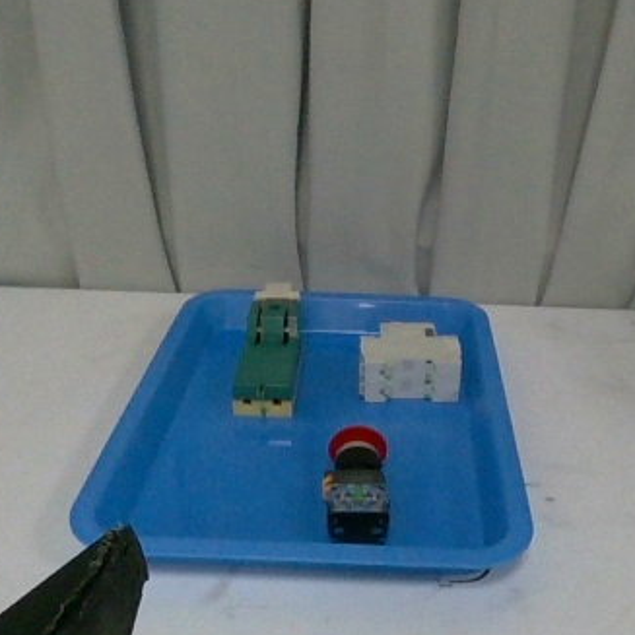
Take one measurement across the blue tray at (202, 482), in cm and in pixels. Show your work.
Actual span ≈ 26.1 cm
Edge pixels: (121, 419), (514, 443)
Span in pixels = √((514 - 121)² + (443 - 419)²) = 394 px
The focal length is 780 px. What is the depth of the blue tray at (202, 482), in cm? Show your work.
Distance from the camera = focal length × actual span / span in pixels = 780 × 26.1 / 394 = 51.7 cm
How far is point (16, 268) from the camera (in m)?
0.723
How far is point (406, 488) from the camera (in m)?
0.509
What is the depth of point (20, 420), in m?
0.566
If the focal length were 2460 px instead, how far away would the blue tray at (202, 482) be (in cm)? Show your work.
Distance from the camera = focal length × actual span / span in pixels = 2460 × 26.1 / 394 = 163.0 cm
